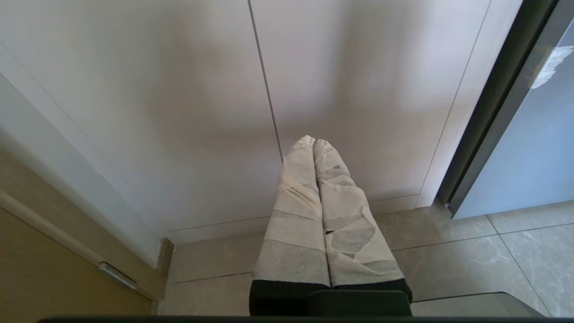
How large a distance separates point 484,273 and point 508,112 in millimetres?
552

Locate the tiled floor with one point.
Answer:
[470,251]

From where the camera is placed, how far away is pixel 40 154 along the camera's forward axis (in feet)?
1.92

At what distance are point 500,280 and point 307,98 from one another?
864mm

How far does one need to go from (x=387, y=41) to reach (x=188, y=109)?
1.459 ft

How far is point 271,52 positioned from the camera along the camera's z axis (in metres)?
0.59

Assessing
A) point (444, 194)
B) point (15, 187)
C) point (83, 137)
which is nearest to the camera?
point (15, 187)

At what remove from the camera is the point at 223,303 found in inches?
38.09

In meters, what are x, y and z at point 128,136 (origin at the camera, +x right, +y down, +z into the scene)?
(-0.361, -0.061, 0.691)

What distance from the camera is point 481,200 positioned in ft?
3.17

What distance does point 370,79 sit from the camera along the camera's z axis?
0.66 m

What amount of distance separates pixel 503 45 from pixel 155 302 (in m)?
1.19

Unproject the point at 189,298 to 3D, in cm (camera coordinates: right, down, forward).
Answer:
(-31.7, 45.1, 98.7)

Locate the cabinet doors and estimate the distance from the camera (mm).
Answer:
(179,111), 661 mm

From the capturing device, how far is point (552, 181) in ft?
3.07

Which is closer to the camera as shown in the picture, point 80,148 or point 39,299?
point 39,299

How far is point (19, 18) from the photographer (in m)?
0.49

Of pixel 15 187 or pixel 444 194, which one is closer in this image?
pixel 15 187

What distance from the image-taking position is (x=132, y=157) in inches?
29.01
